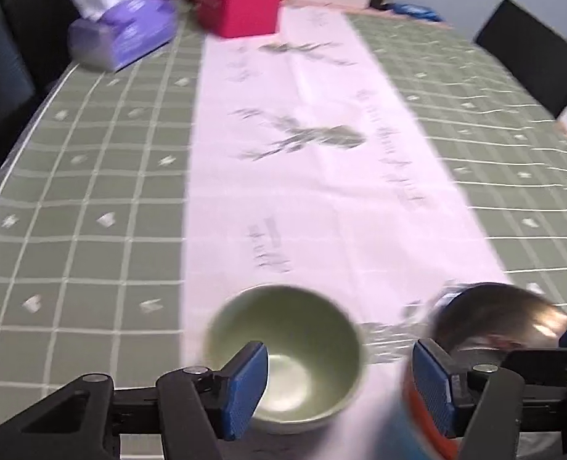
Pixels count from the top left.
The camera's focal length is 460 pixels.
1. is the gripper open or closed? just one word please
open
2. I need to know if the tabletop at pixel x=93, y=212 is closer than 240 mm to the camera. Reply YES or NO.
NO
3. Give me the depth of pixel x=108, y=296.
approximately 333 mm
4. Between pixel x=108, y=438 and pixel x=318, y=73, what's closest to the camera?
pixel x=108, y=438
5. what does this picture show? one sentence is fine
a black gripper with blue fingertips is near a pale green cup on a table covered with patterned cloth.
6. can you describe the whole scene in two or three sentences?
a table is covered with a grey-green cloth with a light grid pattern, and a pale pinkish strip runs down the middle. a pale green cup sits near the front, with a shiny round container to its right, partly behind the gripper. a purple item and a reddish-pink one are at the far end of the table.
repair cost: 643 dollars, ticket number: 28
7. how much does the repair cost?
the repair costs 643 dollars.
